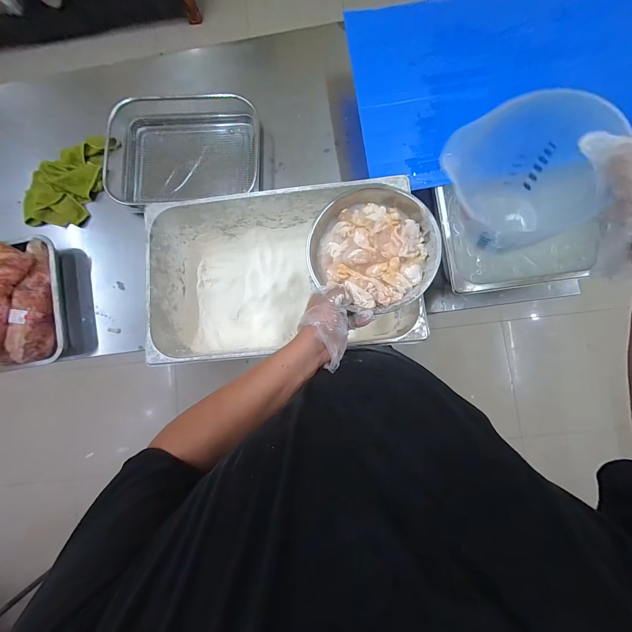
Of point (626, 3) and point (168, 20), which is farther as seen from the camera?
point (168, 20)

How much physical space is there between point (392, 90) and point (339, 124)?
0.510 feet

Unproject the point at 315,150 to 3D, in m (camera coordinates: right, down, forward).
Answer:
(-0.002, -0.422, 0.691)

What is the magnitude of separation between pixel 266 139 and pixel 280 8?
1.718 metres

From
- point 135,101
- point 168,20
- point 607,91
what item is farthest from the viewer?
point 168,20

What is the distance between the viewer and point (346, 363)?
366 mm

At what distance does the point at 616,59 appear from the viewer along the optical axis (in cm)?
53.9

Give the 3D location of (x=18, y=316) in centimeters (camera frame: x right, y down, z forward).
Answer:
(-68.8, 0.2, 62.5)

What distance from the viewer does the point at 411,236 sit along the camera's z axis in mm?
409

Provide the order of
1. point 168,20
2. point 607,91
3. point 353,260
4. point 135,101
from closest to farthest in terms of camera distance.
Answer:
point 353,260, point 607,91, point 135,101, point 168,20

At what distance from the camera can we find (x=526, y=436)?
1.383 metres

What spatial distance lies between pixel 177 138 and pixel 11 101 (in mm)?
581

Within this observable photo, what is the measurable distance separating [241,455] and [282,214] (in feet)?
1.661

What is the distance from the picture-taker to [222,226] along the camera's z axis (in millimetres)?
617

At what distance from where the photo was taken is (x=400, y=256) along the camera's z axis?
40.4 cm

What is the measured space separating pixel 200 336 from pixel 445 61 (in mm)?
816

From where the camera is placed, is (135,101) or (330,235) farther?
(135,101)

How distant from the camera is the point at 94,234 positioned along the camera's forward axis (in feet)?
2.316

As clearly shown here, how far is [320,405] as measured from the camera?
0.286 m

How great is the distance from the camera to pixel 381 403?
28.1 cm

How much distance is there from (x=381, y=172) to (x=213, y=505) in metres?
0.606

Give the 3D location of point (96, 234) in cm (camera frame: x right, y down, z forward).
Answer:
(-57.4, -21.3, 70.8)

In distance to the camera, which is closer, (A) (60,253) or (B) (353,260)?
(B) (353,260)
